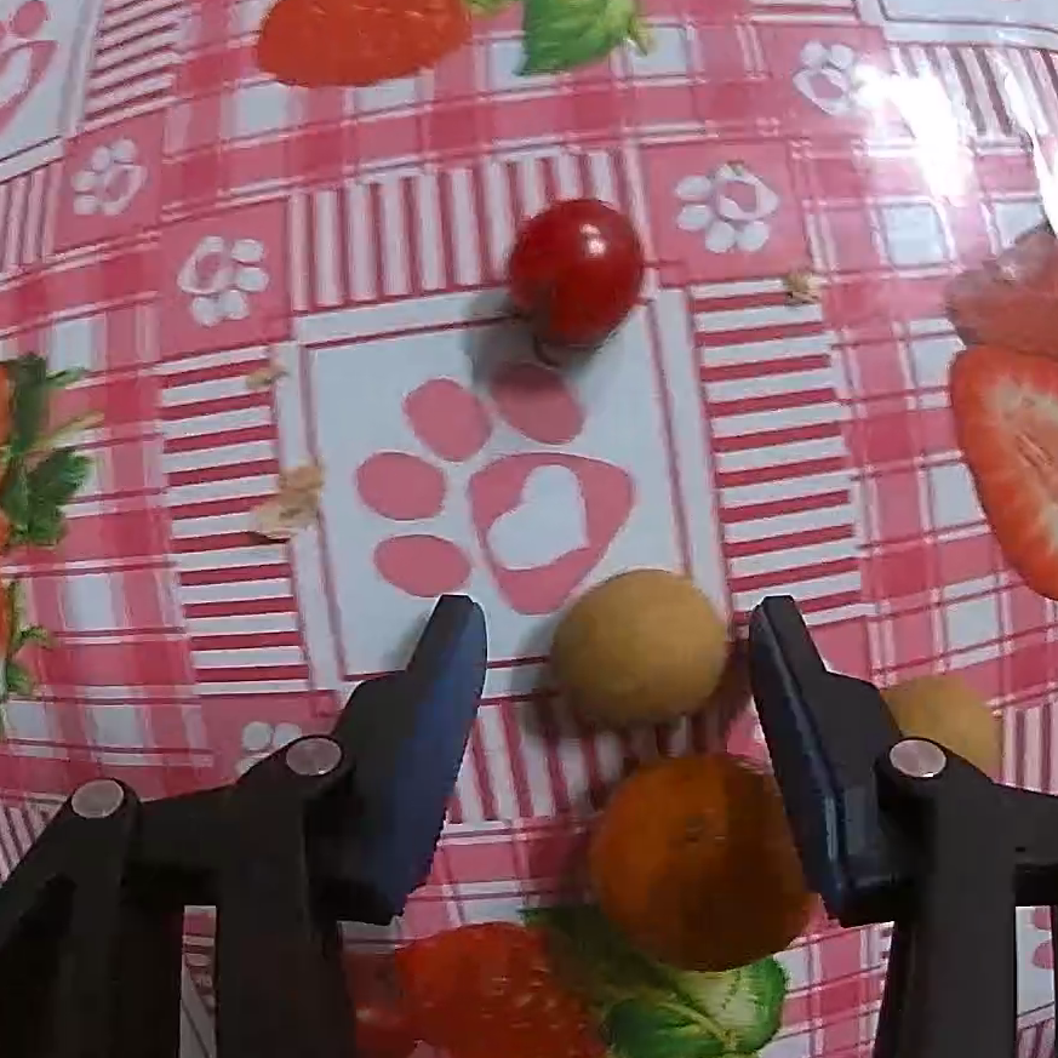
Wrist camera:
If you crop this photo from the bottom edge upward, is the cherry tomato located at (576, 273) the last of the two to be cut away, compared with the tan round fruit located at (640, 650)?
Answer: Yes
In a selfie-style mirrored version of this photo, is the mandarin located at (695, 862) on the right side?
Answer: No
If the mandarin located at (695, 862) were slid straight up to the top edge of the photo, would it still be in the left half?
Answer: No
